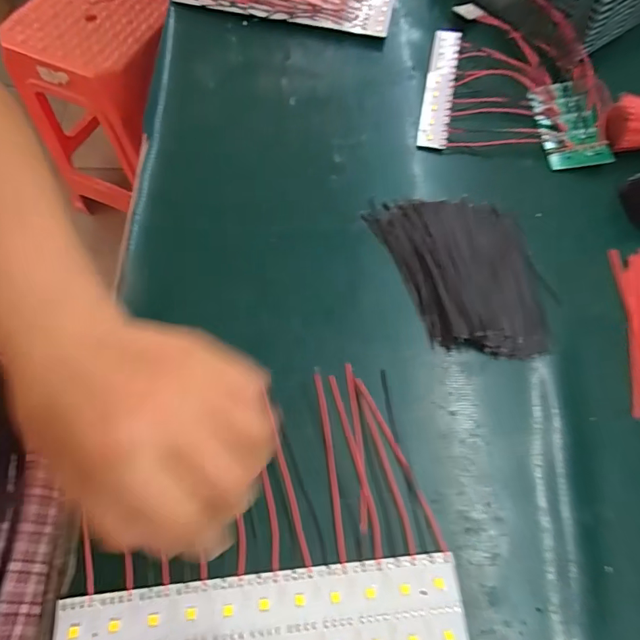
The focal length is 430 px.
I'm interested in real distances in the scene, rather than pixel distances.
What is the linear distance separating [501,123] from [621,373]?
232 millimetres

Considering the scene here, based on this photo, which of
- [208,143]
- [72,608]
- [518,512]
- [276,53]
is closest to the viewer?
[72,608]

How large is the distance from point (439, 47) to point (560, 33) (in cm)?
11.2

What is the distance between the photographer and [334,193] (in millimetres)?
355

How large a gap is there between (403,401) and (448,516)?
72mm

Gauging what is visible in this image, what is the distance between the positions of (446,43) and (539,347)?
0.32 metres

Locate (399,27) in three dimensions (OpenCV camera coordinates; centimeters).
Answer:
(8.1, -30.0, 44.1)

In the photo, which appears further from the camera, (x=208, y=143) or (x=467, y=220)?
(x=208, y=143)

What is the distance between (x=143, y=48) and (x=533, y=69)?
2.602 feet

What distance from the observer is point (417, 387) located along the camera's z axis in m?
0.29

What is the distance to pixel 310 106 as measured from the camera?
38.6 cm

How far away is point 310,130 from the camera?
38.0 cm

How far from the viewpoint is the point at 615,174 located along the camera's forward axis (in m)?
0.35

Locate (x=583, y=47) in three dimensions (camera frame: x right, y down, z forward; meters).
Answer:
(0.247, -0.256, 0.403)

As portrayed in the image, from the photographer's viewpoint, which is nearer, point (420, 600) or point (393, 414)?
point (420, 600)

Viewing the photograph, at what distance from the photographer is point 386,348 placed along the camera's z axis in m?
0.30

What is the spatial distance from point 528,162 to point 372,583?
344 mm

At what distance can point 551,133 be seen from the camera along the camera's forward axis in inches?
14.83

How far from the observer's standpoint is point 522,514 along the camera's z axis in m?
0.26

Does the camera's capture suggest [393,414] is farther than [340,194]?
No

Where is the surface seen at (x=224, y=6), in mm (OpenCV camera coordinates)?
(-96, -317, 435)

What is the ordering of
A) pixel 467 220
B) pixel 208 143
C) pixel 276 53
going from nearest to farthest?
1. pixel 467 220
2. pixel 208 143
3. pixel 276 53

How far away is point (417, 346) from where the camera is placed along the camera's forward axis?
0.980 feet
